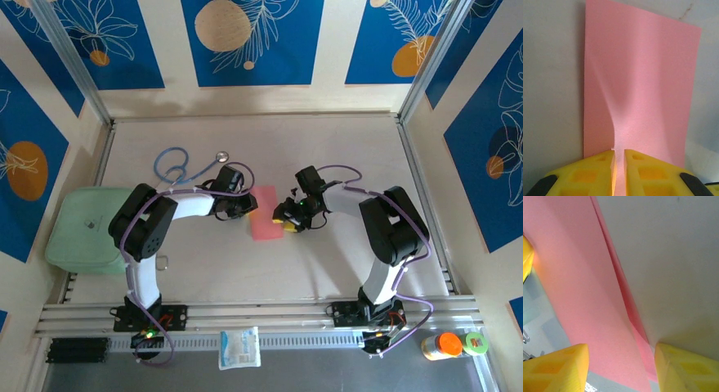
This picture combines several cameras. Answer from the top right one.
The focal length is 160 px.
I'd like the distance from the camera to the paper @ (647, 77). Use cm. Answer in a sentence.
From the viewpoint of this photo, the paper @ (647, 77) is 9.8 centimeters away.
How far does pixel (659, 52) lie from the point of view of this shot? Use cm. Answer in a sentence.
The depth of pixel (659, 52) is 10.0 centimeters.
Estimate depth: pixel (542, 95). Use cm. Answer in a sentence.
In camera coordinates, pixel (542, 95) has a depth of 6.2 centimeters.
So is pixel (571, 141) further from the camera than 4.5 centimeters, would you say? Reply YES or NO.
YES
